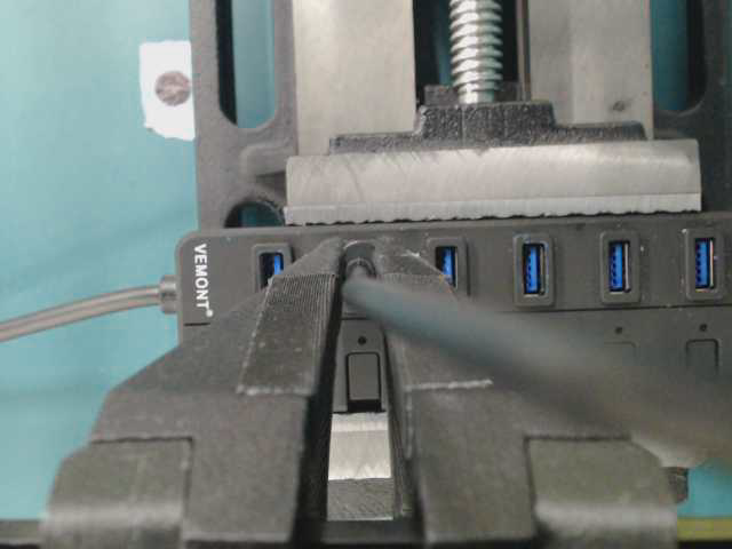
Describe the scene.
A dark gripper holds a dark cable's end at a black VEMONT USB hub with a row of blue ports. Behind the hub is a metal vise with a threaded screw, all on a teal surface. A grey cable leaves the hub's left end.
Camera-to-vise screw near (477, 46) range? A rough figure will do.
roughly 19 centimetres
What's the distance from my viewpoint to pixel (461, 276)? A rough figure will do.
roughly 18 centimetres
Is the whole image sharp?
No, it's somewhat soft, with the nearest cable very blurry.
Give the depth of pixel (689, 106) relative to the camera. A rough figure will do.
roughly 23 centimetres
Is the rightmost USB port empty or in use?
The rightmost USB port is empty.
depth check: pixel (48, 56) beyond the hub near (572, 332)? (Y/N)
Y
